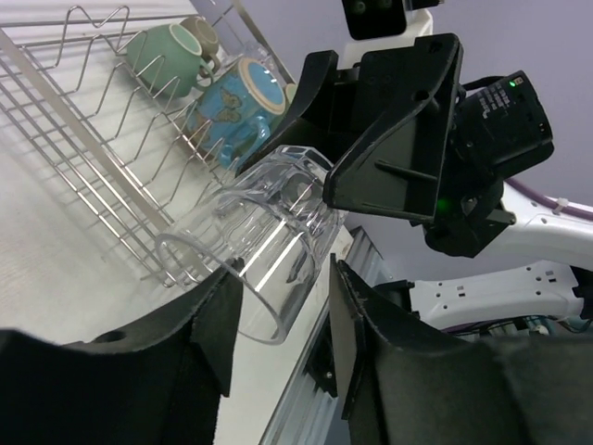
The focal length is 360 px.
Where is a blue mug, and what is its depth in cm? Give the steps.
Location: (242, 104)
Edge pixels: (202, 148), (273, 78)
Apparent span = sqrt((273 - 202)^2 + (148 - 78)^2) = 100 px
Actual span: about 13.3 cm
Depth = focal length * actual span / apparent span = 360 * 13.3 / 100 = 47.9 cm
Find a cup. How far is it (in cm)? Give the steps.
Location: (163, 55)
Edge pixels: (139, 75), (201, 48)
Apparent span = sqrt((201 - 139)^2 + (75 - 48)^2) = 68 px
Actual span: about 8.9 cm
Depth = focal length * actual span / apparent span = 360 * 8.9 / 68 = 47.1 cm
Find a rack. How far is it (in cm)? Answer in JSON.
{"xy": [109, 134], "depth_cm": 42.2}
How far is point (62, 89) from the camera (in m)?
0.397
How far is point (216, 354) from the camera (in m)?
0.103
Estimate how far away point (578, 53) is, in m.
0.575
